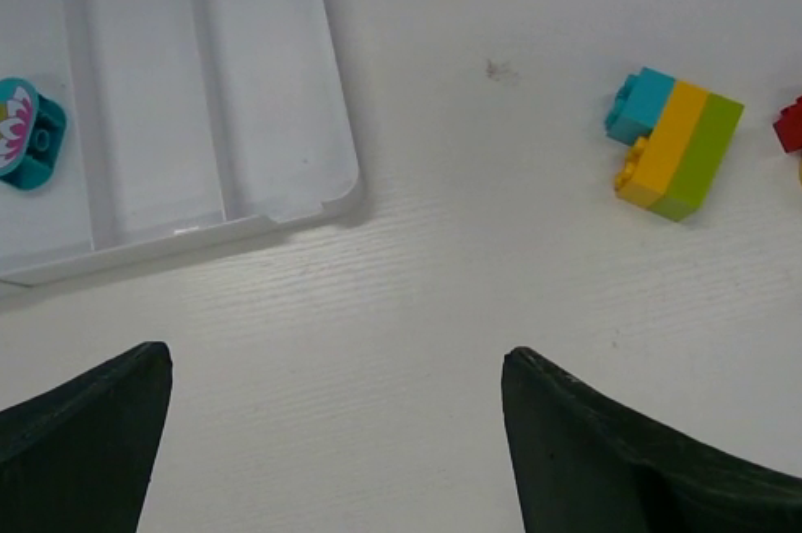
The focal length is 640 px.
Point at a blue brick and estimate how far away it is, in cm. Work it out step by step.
Position in the image: (641, 98)
Edge pixels: (621, 142), (655, 70)
Size in pixels = √((655 - 621)² + (142 - 70)²) = 80 px
True size ≈ 4.2 cm
Depth = focal length × true size / size in pixels = 640 × 4.2 / 80 = 33.6 cm
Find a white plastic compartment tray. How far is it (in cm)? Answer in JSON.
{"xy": [160, 8], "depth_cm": 42.0}
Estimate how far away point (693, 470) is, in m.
0.077
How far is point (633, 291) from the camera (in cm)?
35.9
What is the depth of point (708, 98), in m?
0.339
